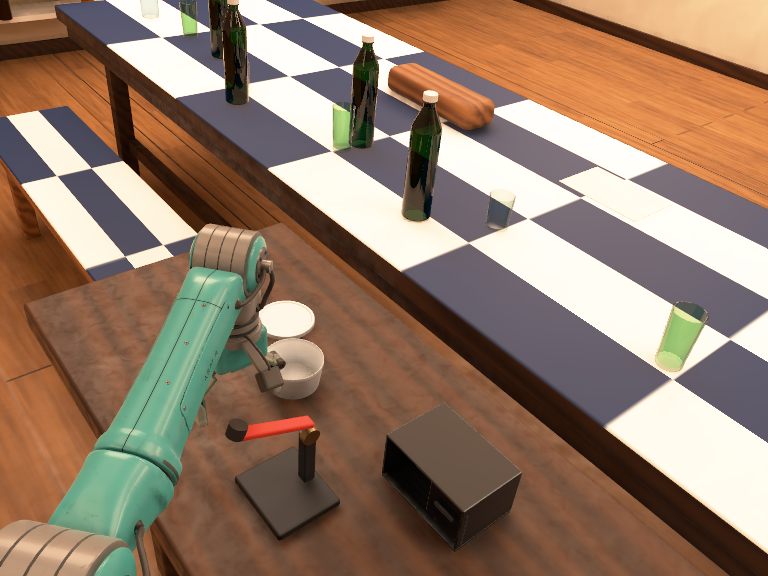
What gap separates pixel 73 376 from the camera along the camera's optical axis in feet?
4.028

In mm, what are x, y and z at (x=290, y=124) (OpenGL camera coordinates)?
(-288, 503, -2154)

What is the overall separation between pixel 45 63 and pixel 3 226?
1.990m

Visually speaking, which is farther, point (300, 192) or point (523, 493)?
point (300, 192)

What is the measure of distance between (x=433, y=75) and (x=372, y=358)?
4.392 ft

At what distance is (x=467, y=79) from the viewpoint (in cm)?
260.7

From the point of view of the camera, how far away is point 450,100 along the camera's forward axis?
2215 mm

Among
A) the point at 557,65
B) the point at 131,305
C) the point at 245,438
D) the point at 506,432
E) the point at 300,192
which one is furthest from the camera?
the point at 557,65

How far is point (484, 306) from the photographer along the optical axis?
1490 mm

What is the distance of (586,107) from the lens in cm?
463.2

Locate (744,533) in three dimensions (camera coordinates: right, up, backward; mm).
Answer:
(557, -379, -1081)

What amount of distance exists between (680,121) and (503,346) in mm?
3799

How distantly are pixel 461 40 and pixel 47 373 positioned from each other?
14.260 ft

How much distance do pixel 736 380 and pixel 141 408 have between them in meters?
1.169

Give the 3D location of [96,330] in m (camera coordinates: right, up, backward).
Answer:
(-0.546, -0.081, -1.329)

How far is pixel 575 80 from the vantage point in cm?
504.4

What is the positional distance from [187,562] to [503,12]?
6281 mm

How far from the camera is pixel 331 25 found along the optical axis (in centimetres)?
300.8

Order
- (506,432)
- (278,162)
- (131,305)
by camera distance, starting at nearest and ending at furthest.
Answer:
(506,432) → (131,305) → (278,162)

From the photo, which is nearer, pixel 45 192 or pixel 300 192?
pixel 300 192

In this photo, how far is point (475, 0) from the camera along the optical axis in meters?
6.639

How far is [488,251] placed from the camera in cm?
166.5
